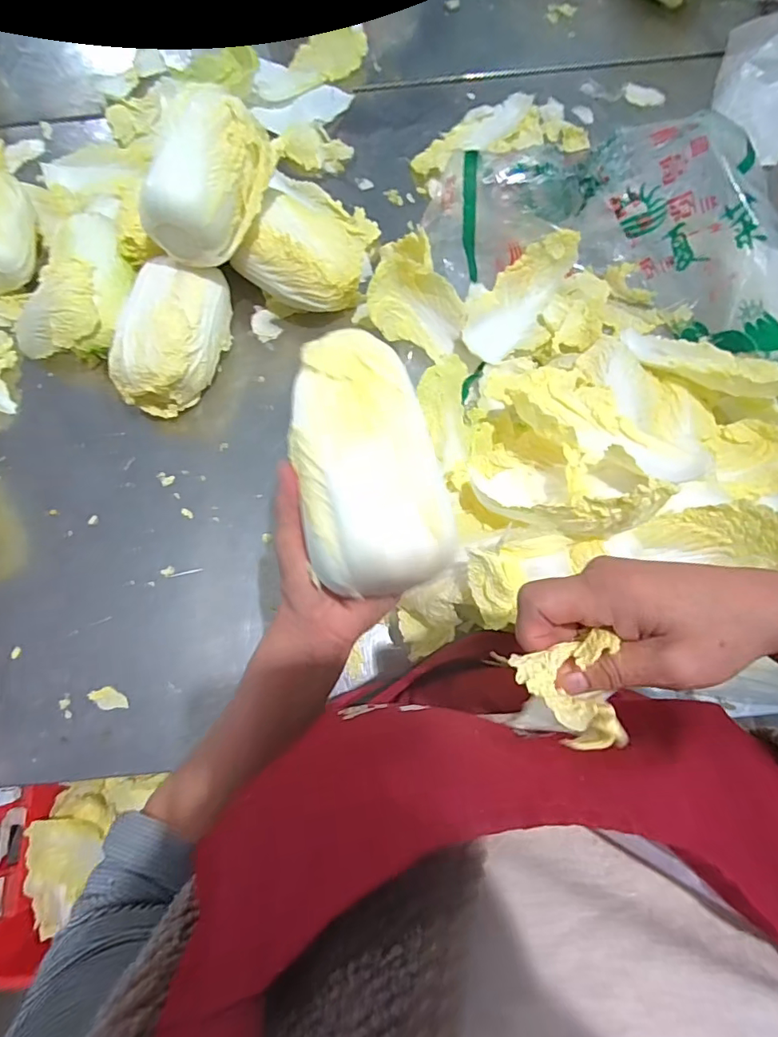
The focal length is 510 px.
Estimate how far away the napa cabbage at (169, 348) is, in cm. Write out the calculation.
Opposite edges: (162, 257), (162, 418)
Actual size ≈ 19.0 cm
Apparent size = 418 - 257 = 161 px
Depth = focal length · actual size / apparent size = 510 · 19.0 / 161 = 60.2 cm
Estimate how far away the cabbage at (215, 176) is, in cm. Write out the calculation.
Opposite edges: (207, 85), (207, 268)
Actual size ≈ 19.3 cm
Apparent size = 268 - 85 = 183 px
Depth = focal length · actual size / apparent size = 510 · 19.3 / 183 = 53.8 cm
